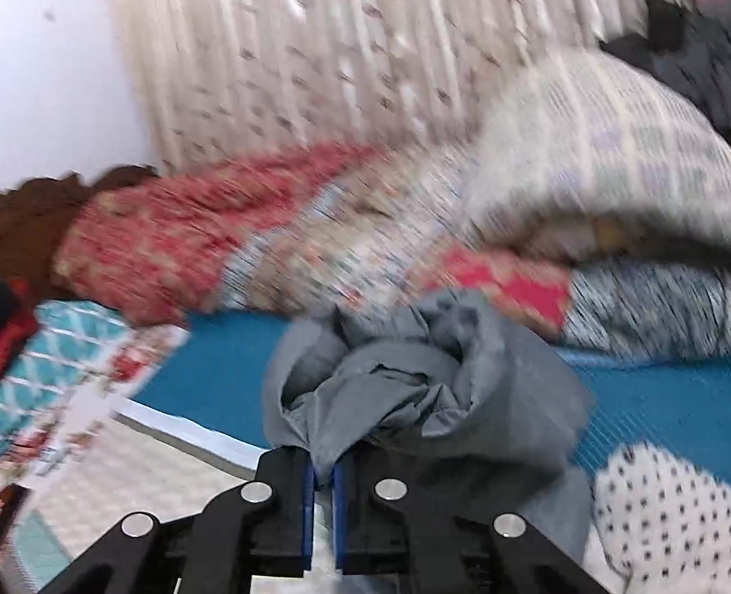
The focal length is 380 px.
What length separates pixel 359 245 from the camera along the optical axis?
712 millimetres

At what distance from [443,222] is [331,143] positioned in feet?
1.899

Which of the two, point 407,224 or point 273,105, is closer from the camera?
point 407,224

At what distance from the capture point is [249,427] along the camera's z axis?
1.828 feet

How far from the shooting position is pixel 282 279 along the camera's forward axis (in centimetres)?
74.1

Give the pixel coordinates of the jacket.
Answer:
(420, 388)

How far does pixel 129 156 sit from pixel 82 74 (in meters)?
0.446

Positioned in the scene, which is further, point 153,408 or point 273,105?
point 273,105

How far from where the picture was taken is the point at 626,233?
48.5cm

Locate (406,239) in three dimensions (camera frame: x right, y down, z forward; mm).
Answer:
(78, -107, 711)

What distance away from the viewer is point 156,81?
4.041ft

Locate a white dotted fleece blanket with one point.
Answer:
(694, 520)

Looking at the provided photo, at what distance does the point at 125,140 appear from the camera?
127.8cm

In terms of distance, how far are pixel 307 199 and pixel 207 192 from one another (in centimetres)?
33.9

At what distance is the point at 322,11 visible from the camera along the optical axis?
946 millimetres

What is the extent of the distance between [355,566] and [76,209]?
1.506 meters

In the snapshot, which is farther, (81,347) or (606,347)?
(81,347)

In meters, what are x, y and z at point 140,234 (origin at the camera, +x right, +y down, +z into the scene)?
(-0.669, -0.199, 0.996)

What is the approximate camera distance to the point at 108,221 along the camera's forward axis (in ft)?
3.426
